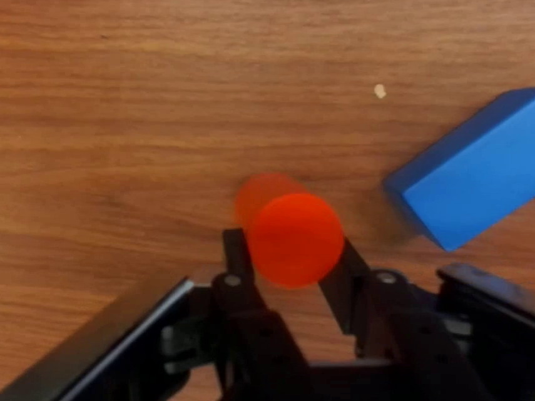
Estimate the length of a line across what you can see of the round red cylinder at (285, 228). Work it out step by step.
Real size: about 3.0 cm
Edge pixels: (247, 243), (334, 211)
Size in the image = sqrt((334 - 247)^2 + (243 - 211)^2) = 93 px
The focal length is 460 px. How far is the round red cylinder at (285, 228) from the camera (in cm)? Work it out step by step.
Depth = focal length * real size / size in the image = 460 * 3.0 / 93 = 14.8 cm
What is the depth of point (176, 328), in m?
0.12
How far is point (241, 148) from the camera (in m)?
0.20
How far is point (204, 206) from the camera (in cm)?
20.5
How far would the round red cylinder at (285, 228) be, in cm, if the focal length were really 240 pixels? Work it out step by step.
Depth = focal length * real size / size in the image = 240 * 3.0 / 93 = 7.7 cm
